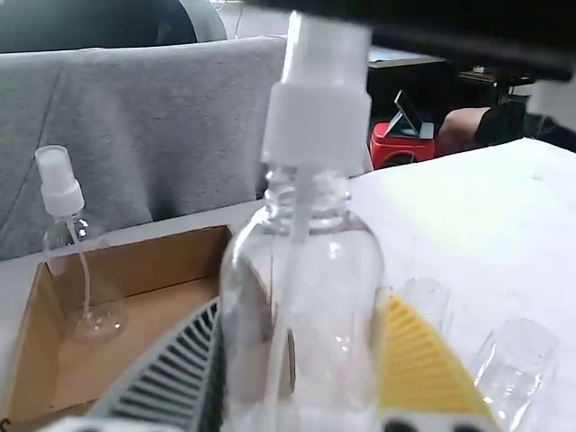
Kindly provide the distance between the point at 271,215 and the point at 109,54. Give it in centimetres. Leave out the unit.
33.3
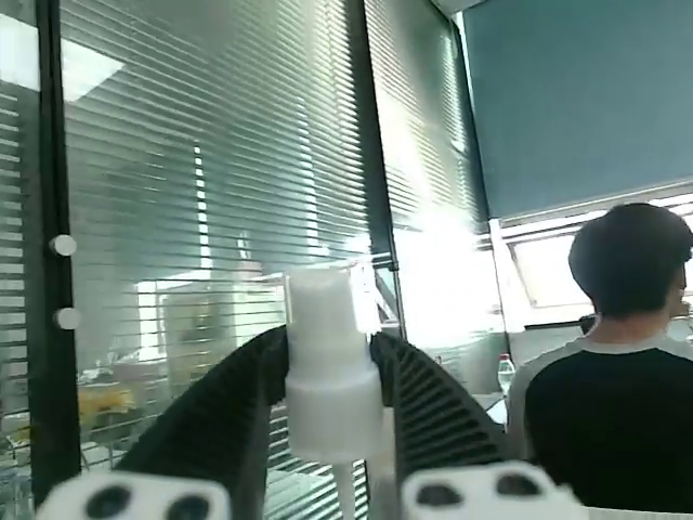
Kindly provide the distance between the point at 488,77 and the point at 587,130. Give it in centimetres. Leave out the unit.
48.1
